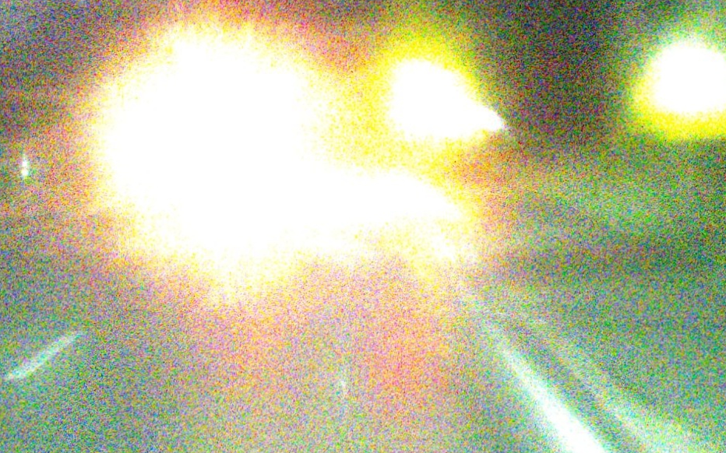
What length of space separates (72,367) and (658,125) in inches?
720

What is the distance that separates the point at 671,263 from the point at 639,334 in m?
1.04

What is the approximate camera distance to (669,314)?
36.2m

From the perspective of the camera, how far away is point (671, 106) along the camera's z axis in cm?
3608

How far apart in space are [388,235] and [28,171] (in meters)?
26.5

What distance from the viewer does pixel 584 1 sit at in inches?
1418

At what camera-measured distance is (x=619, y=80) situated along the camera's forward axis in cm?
3618

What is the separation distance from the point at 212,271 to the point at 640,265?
11.3 metres

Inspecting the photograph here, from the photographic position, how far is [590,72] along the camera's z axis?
119 ft

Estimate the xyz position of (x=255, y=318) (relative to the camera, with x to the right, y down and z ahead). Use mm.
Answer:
(-1061, 898, 26207)

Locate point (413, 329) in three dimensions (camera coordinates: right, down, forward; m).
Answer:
(0.49, 1.00, 26.04)

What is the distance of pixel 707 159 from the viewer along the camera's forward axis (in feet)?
118

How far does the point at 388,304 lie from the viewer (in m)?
26.1

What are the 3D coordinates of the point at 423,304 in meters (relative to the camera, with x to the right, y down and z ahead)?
(0.59, 0.76, 25.99)

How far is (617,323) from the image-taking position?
3622cm

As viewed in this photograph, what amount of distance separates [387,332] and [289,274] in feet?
3.66

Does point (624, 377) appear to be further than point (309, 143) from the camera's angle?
Yes

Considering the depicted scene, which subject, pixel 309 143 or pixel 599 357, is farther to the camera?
pixel 599 357

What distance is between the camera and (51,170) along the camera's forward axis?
51.8 m

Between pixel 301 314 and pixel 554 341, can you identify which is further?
pixel 554 341

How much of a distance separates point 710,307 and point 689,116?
2.58m
